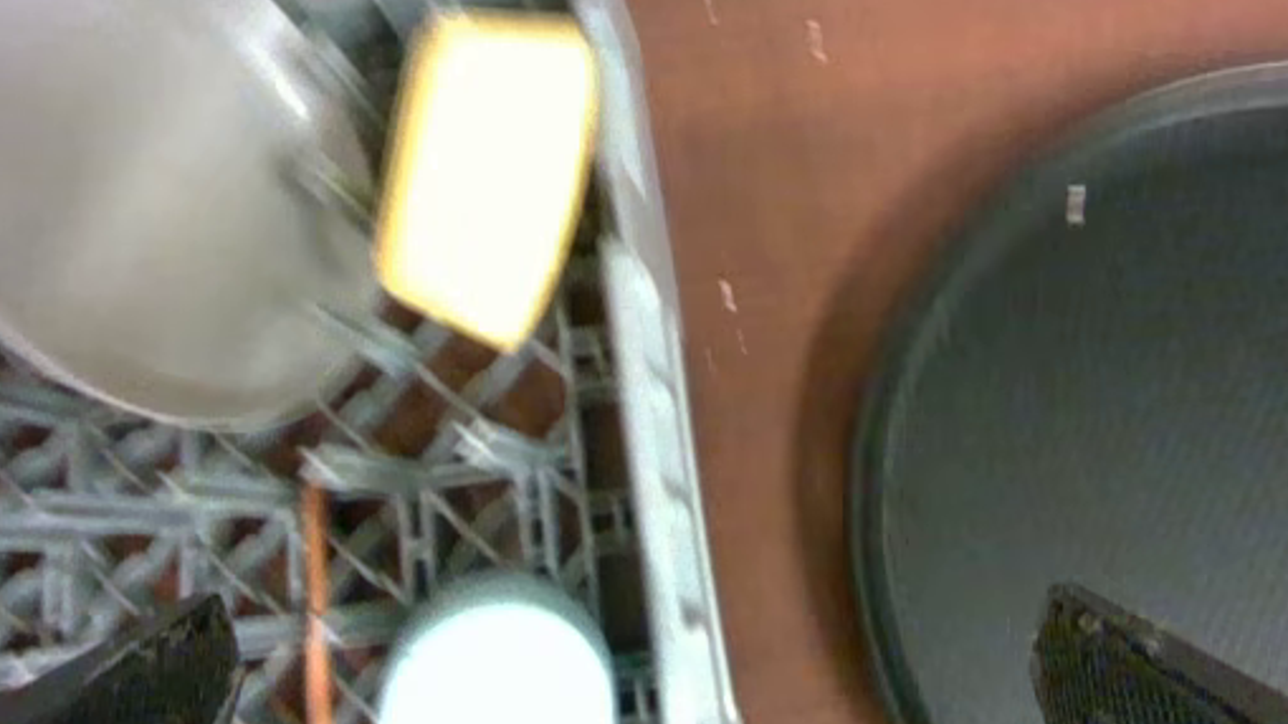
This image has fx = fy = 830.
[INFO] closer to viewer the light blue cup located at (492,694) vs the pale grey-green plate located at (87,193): the light blue cup
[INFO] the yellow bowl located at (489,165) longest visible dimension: 10.8 cm
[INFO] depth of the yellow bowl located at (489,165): 26.0 cm
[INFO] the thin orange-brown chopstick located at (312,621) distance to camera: 32.7 cm
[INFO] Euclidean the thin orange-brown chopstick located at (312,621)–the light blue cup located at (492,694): 15.1 cm
